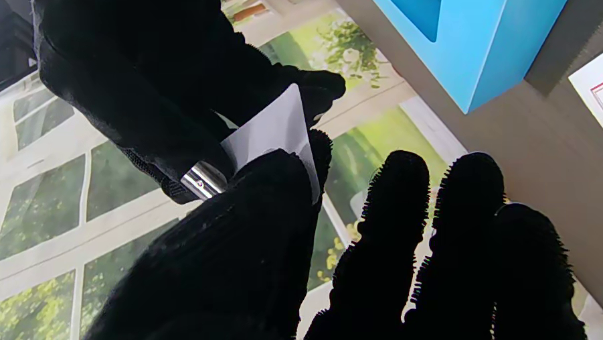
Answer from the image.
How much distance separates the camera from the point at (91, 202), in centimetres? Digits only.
60.5
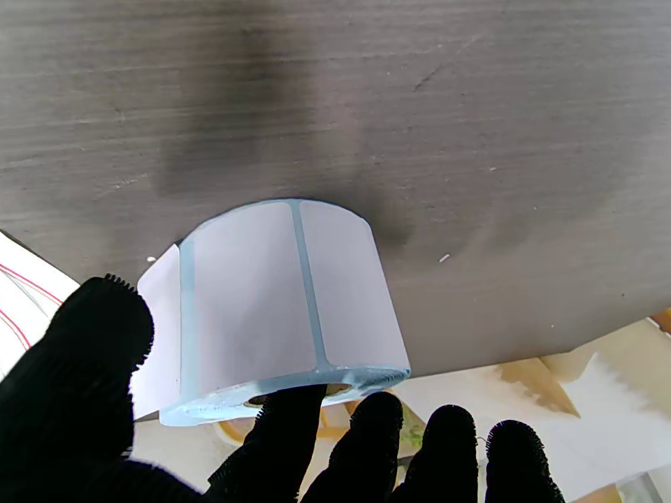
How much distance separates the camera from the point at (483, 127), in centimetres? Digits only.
11.7
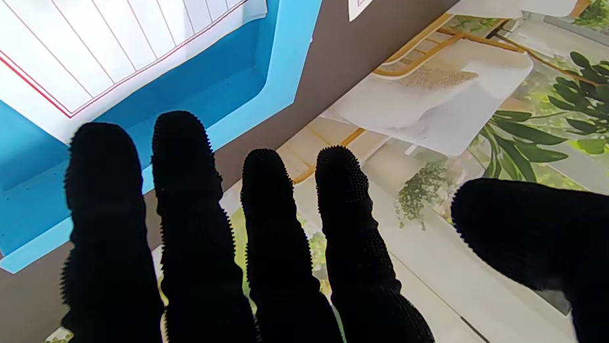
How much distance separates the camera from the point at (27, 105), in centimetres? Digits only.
18.3
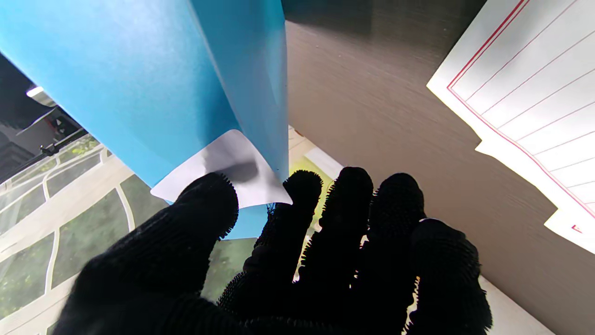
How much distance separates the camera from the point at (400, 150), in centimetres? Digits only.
31.0
